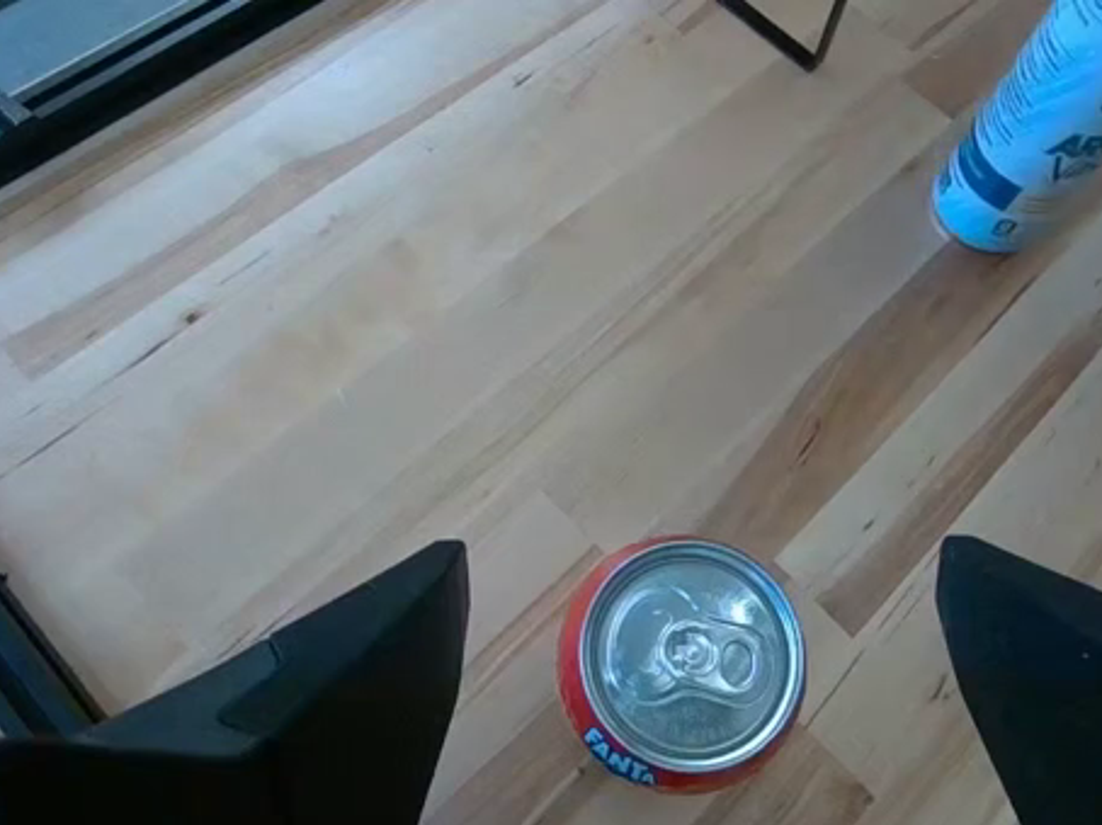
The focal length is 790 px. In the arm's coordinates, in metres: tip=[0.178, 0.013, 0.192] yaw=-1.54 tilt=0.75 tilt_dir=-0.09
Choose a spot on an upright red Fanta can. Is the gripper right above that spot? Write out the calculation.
Upright red Fanta can: at (680, 661)
Going straight down, the gripper lands at: (641, 659)
Offset right in the picture: about 0.010 m
Offset up in the picture: about 0.000 m
Picture right, in the arm's axes = (cos(yaw), sin(yaw)) = (cos(-1.54), sin(-1.54)) = (0.031, -1.000)
Picture up, in the arm's axes = (-sin(yaw), cos(yaw)) = (1.000, 0.031)
Move = offset right * picture right + offset up * picture up = 0.010 * (0.031, -1.000) + 0.000 * (1.000, 0.031) = (0.000, -0.010) m
Goal = tip + move = (0.178, 0.013) + (0.000, -0.010) = (0.178, 0.003) m
Distance to move = sqrt(0.000^2 + (-0.010)^2) = 0.010 m
Lined up (within 0.02 m)? 0.010 < 0.02, so yes
